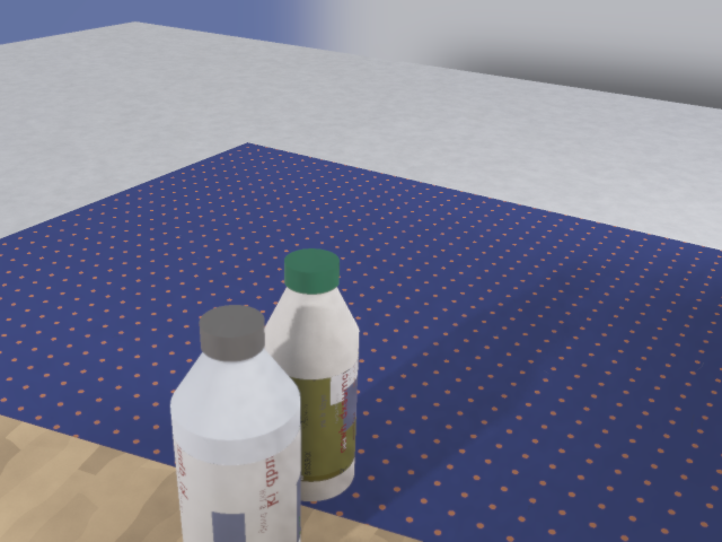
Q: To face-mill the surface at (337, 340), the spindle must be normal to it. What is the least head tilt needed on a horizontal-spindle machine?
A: 26°.
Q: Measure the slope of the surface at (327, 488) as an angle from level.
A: 90°.
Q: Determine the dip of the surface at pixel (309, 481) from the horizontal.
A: 89°.
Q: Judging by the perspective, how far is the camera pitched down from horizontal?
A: 27°.
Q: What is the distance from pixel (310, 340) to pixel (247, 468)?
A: 8 cm.
